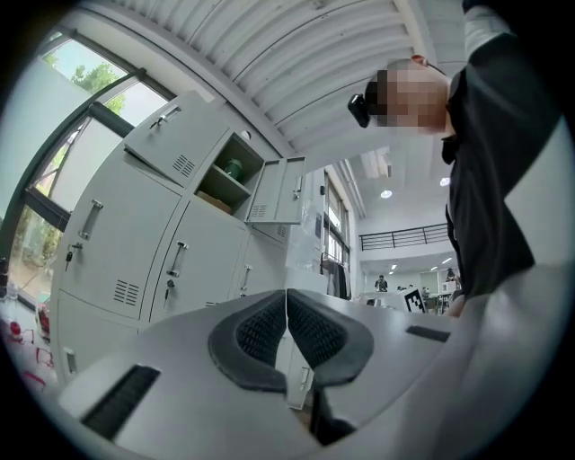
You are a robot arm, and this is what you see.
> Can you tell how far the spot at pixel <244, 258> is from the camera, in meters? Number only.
0.571
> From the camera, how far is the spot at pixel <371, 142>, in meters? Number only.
1.234
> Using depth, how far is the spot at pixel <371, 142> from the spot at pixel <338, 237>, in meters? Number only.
3.329
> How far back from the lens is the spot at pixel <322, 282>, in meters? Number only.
1.078
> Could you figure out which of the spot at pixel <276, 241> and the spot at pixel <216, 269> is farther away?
spot at pixel <276, 241>
